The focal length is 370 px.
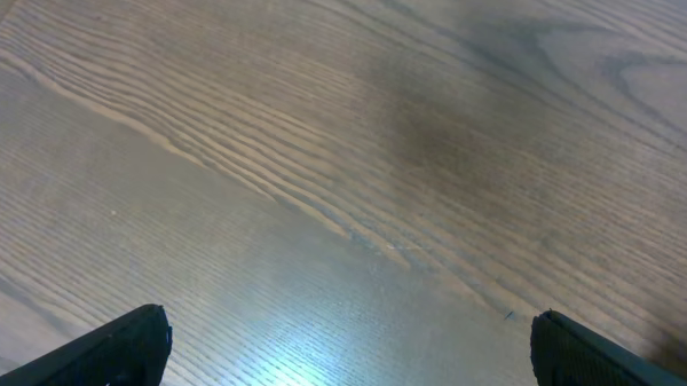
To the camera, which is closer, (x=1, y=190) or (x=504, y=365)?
(x=504, y=365)

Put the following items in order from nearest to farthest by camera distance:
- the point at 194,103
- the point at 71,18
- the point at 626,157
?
the point at 626,157 < the point at 194,103 < the point at 71,18

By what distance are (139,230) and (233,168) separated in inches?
4.22

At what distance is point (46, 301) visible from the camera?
35.3 centimetres

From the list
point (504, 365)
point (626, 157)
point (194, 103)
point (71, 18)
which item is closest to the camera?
point (504, 365)

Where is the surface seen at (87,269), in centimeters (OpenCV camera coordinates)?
(-24.3, 7.3, 35.5)

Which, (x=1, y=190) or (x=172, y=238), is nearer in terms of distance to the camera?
(x=172, y=238)

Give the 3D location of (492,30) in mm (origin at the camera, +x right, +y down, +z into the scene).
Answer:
(145, -158, 358)

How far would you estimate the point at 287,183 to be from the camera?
1.152 feet

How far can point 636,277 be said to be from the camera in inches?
12.00

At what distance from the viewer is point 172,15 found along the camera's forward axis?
398 millimetres

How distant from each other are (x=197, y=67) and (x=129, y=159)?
0.378 feet

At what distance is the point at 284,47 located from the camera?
37.8 centimetres

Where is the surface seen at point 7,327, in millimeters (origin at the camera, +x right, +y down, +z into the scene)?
(-316, 126, 352)

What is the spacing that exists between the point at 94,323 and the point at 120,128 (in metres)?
0.189

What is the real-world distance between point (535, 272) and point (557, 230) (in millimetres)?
41

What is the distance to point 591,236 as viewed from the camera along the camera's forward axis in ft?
1.033

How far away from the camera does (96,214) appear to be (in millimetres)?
365

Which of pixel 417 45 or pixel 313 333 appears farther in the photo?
pixel 417 45

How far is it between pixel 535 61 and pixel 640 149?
0.402ft

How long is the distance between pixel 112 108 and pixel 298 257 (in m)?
0.248

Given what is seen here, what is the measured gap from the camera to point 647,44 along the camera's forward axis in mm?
340

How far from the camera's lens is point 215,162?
1.189ft
